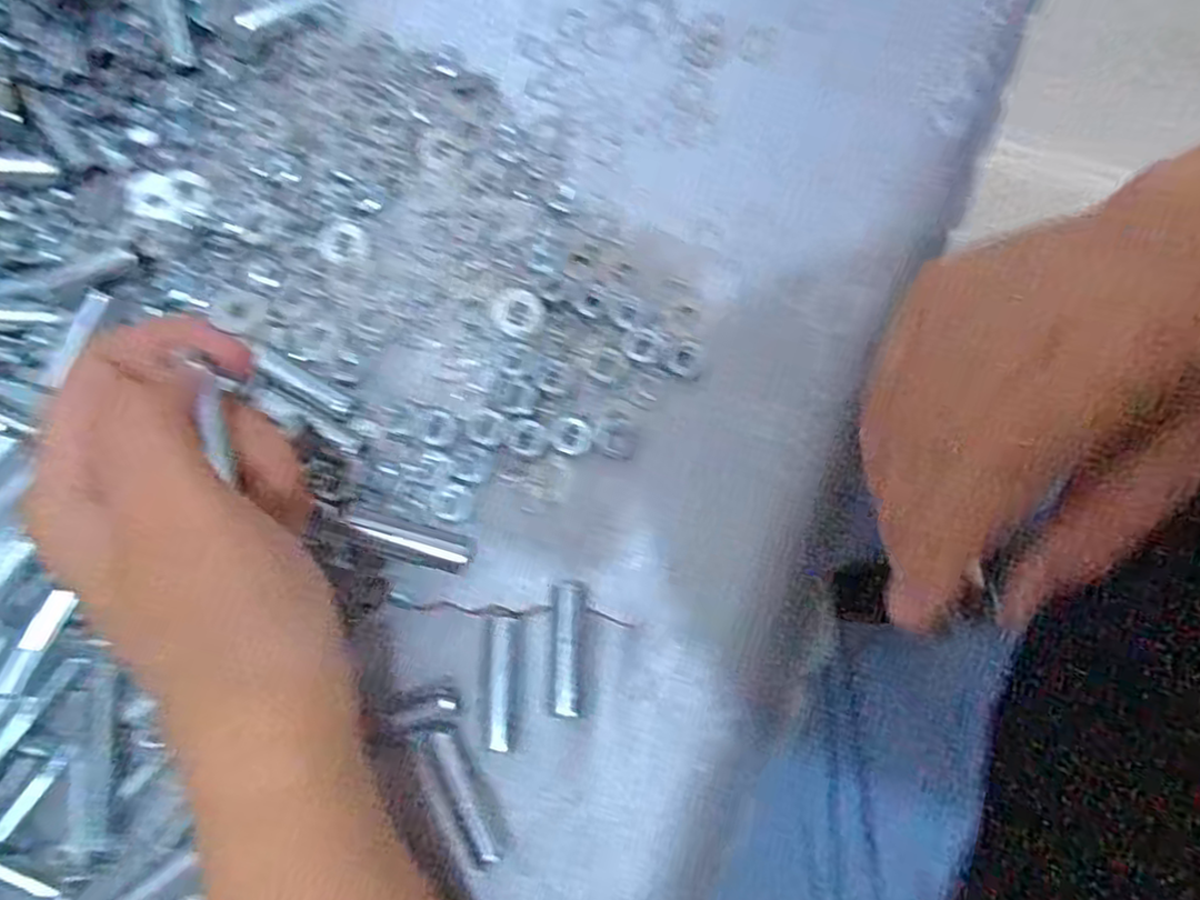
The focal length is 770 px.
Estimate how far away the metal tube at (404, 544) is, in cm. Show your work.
Edges: (336, 522), (472, 557)
Actual size: about 4.5 cm
Size in the image = sqrt((472 - 336)^2 + (557 - 522)^2) = 140 px
Depth = focal length * actual size / size in the image = 770 * 4.5 / 140 = 24.8 cm
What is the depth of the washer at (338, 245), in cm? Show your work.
Edges: (316, 245), (368, 245)
Actual size: about 2.0 cm
Size in the image = 368 - 316 = 52 px
Depth = focal length * actual size / size in the image = 770 * 2.0 / 52 = 29.6 cm
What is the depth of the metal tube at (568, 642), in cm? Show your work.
Edges: (568, 581), (566, 718)
Actual size: about 4.2 cm
Size in the image = sqrt((568 - 566)^2 + (718 - 581)^2) = 137 px
Depth = focal length * actual size / size in the image = 770 * 4.2 / 137 = 23.6 cm
